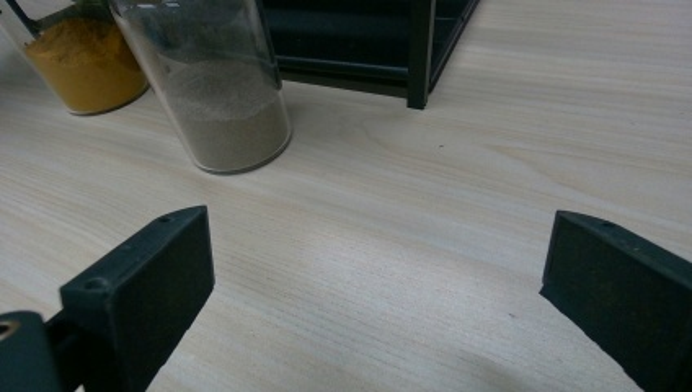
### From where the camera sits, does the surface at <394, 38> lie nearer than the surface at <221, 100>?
no

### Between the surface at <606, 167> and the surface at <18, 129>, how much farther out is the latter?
around 8.2 centimetres

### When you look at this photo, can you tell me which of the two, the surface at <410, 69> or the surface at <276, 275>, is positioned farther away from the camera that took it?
the surface at <410, 69>

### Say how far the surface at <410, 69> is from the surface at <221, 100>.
around 12.7 centimetres

